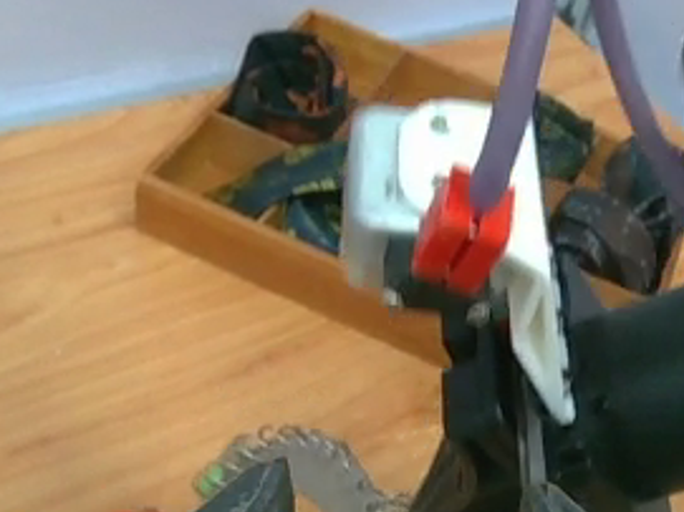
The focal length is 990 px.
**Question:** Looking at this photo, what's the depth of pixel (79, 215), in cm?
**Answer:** Its depth is about 69.0 cm.

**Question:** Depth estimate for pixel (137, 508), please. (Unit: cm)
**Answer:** 53.5 cm.

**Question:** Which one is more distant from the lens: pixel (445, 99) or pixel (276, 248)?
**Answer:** Pixel (445, 99) is farther.

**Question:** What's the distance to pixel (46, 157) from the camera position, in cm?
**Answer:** It's 72.7 cm away.

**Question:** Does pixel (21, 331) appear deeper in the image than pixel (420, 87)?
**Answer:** No

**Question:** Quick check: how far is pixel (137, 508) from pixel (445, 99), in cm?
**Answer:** It comes to 43.6 cm.

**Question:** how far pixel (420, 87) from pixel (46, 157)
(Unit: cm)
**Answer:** Around 29.8 cm, point to point.

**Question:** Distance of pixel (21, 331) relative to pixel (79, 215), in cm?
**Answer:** I'd say 10.9 cm.

